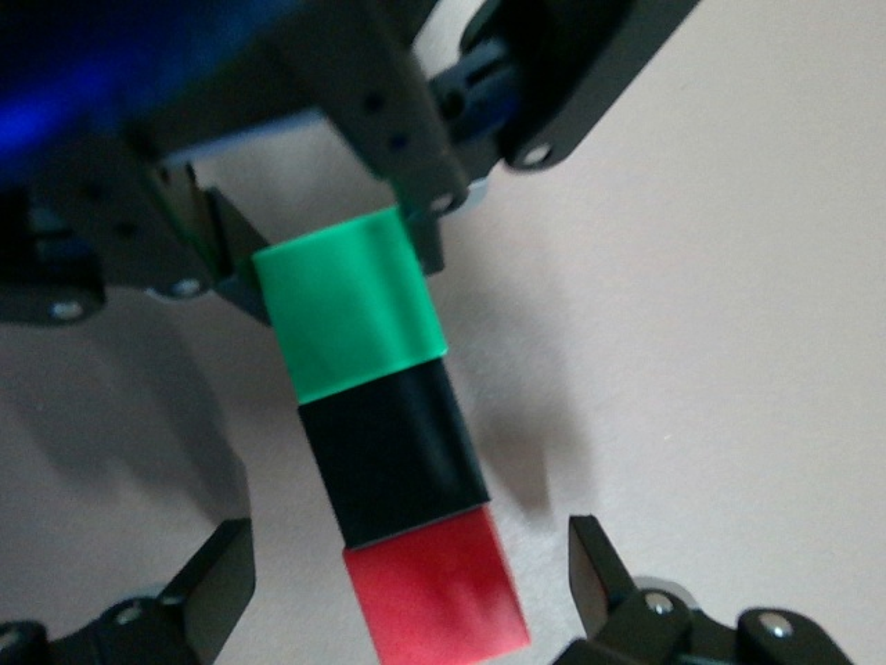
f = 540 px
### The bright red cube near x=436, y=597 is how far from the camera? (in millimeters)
About 132 millimeters.

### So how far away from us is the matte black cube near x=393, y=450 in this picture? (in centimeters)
About 13.0 centimeters.

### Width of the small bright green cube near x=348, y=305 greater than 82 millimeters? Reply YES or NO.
NO.

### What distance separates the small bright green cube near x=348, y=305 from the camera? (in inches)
About 5.1 inches.

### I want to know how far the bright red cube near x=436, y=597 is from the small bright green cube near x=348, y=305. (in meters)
About 0.075 meters.

